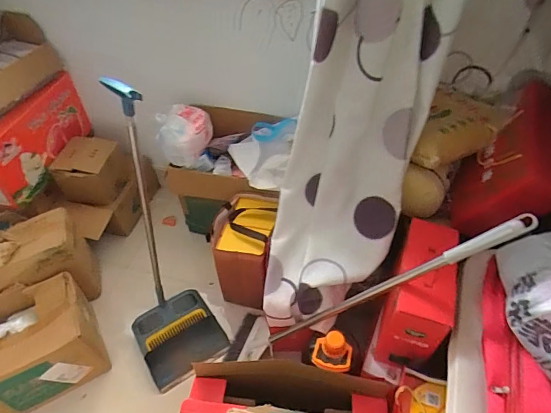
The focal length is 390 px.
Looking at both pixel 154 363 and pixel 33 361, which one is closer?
pixel 33 361

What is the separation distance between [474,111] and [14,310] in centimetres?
135.7

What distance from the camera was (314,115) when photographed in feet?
2.841

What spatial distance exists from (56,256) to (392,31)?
1043 millimetres

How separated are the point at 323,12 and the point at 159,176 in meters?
1.030

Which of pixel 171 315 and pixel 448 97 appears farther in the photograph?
pixel 171 315

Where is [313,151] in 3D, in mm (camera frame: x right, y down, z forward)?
(89, -130, 931)

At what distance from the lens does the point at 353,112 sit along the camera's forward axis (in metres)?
0.845

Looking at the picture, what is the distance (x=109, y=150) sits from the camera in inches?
52.06

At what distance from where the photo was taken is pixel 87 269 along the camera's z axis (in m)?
1.204

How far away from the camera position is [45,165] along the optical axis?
1.297 metres

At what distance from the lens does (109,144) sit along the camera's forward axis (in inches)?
53.40

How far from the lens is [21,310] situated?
1.113 meters

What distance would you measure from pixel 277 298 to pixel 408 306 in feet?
1.067

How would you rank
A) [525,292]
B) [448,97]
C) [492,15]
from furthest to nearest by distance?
[448,97], [492,15], [525,292]

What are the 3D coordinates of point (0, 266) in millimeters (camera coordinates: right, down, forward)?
(-755, 165, 1079)

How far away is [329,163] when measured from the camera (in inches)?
37.00

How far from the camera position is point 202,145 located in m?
1.196

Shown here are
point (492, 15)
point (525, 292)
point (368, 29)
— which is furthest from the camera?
point (492, 15)

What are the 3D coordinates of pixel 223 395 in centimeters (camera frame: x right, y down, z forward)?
(-11.6, 41.8, 86.9)

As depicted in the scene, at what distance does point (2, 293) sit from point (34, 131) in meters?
0.510

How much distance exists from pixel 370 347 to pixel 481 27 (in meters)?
0.799
